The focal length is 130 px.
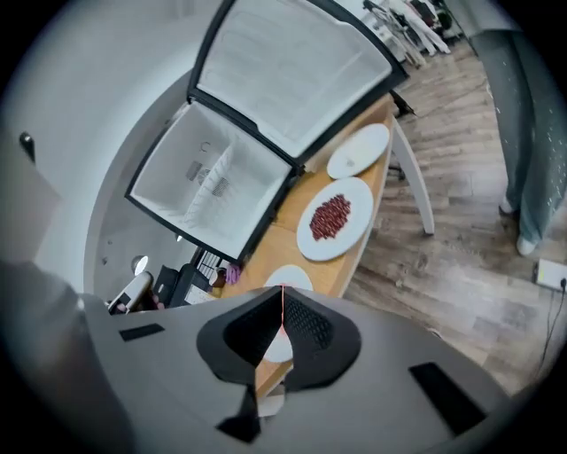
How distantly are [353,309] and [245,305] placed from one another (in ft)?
0.205

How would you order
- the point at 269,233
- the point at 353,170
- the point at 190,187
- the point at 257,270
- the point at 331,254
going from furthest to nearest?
the point at 190,187
the point at 269,233
the point at 257,270
the point at 353,170
the point at 331,254

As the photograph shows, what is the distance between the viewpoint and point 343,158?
0.279 meters

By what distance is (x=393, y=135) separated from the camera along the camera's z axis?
0.295 meters

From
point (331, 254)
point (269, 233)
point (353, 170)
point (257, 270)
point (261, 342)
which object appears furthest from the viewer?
point (269, 233)

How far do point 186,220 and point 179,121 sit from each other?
341 millimetres

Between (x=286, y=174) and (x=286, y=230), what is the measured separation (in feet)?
0.739

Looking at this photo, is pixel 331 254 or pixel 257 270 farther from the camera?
pixel 257 270

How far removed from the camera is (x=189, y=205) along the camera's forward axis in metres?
0.535

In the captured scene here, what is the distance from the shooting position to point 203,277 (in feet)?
2.926

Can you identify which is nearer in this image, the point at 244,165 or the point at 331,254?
the point at 331,254

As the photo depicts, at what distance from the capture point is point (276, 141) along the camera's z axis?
0.335m

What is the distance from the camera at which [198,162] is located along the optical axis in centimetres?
52.1

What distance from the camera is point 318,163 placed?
41.3 centimetres

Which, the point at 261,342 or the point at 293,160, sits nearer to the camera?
the point at 261,342

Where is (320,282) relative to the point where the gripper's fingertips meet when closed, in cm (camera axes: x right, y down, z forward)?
(6.0, 3.0, 7.3)

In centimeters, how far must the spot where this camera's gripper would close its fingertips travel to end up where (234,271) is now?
41.8

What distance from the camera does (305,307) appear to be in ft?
0.238

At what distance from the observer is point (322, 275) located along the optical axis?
18.2 centimetres

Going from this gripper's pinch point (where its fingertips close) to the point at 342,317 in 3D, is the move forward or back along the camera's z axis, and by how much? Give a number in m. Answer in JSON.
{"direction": "back", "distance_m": 0.050}

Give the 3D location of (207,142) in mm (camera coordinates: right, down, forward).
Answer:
(-350, -382, 519)

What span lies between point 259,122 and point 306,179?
22.7cm

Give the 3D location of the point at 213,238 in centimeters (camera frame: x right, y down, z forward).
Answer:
(-25.4, 5.2, 45.2)

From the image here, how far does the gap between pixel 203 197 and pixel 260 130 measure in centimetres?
33.2

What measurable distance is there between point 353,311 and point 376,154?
0.238 m

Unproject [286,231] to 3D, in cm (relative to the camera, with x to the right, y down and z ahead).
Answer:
(0.9, 1.9, 35.5)

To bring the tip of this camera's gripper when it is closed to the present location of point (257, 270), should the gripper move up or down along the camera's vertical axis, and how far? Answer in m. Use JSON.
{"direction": "down", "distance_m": 0.084}
